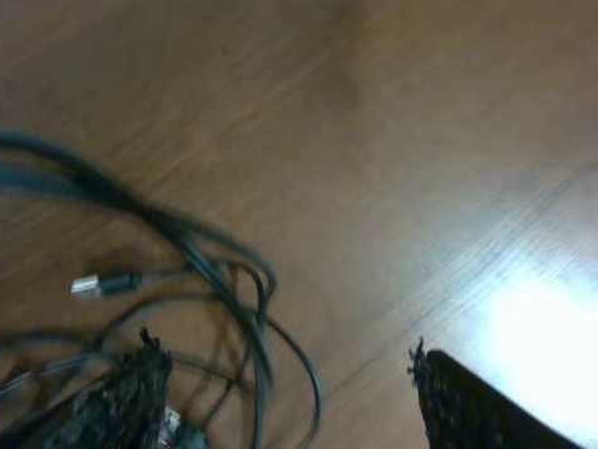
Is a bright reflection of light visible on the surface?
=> Yes, a bright reflection is visible on the surface.
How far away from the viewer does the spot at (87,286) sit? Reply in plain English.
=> Along the camera's viewing axis, the spot at (87,286) is 0.218m out.
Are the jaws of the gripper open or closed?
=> The jaws of the gripper are open.
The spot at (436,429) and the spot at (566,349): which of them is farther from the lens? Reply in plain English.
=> Comparing the spot at (566,349) and the spot at (436,429), the more distant object is the spot at (566,349).
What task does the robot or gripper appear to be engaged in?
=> It appears to be preparing to handle the dark cables lying on the surface.
